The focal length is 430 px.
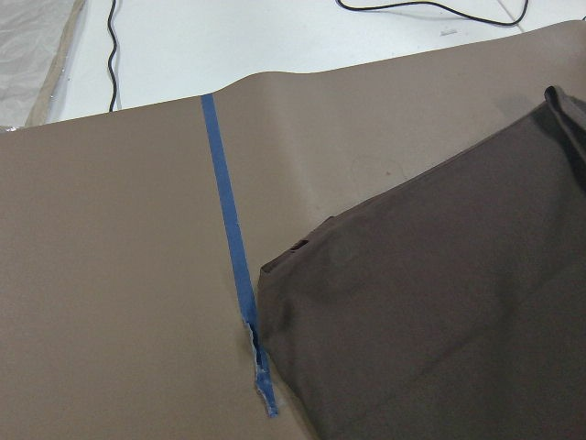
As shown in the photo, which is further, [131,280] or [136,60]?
[136,60]

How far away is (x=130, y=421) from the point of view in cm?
24.1

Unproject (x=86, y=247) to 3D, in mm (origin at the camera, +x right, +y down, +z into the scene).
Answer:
(-143, 18, 295)

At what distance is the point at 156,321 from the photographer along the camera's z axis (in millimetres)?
269

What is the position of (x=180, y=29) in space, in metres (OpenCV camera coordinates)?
(-0.149, -0.255, 0.564)

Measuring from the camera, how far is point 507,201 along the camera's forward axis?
304 mm

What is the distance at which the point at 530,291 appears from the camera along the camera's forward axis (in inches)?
10.65

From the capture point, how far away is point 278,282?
274mm

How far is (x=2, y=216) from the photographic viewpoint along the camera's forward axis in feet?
1.01

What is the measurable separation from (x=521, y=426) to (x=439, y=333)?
64 mm

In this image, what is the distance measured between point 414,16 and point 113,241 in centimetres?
48.6

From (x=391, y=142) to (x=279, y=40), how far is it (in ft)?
0.96

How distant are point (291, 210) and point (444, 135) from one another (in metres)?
0.14

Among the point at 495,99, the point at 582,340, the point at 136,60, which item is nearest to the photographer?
the point at 582,340

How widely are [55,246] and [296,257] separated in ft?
0.55

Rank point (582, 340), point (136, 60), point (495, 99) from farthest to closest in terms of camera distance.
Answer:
point (136, 60)
point (495, 99)
point (582, 340)

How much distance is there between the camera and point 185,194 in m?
0.31

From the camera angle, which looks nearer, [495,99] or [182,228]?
[182,228]

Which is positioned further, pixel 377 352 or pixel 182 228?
pixel 182 228

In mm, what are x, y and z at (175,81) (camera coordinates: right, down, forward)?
(-144, -172, 518)

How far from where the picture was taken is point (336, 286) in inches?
10.89

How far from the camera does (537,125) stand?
33.5 cm

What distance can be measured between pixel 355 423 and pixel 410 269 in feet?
0.33
